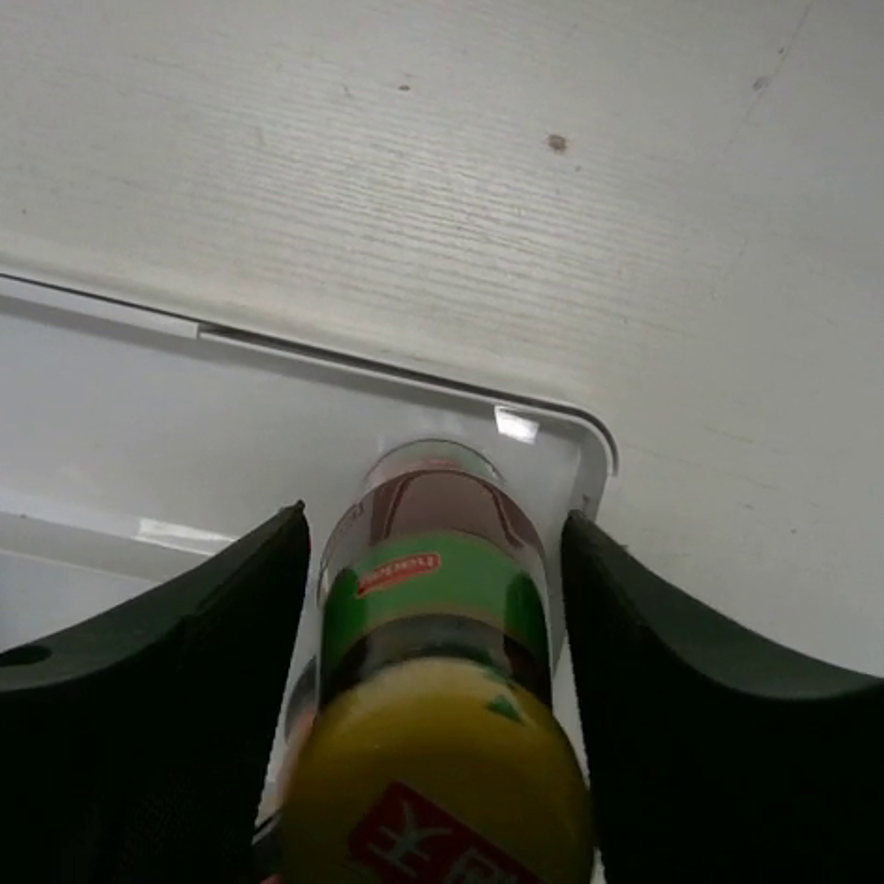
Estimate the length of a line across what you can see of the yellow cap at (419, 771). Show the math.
Actual span ~ 3.3 cm
Edge pixels: (294, 771), (579, 771)
Span in pixels = 579 - 294 = 285 px
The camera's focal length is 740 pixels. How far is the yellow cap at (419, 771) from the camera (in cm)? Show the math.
Distance = focal length * actual span / span in pixels = 740 * 3.3 / 285 = 8.6 cm
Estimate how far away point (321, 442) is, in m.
0.26
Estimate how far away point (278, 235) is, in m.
0.25
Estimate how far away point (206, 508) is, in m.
0.26
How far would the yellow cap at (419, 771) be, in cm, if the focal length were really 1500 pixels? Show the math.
Distance = focal length * actual span / span in pixels = 1500 * 3.3 / 285 = 17.4 cm
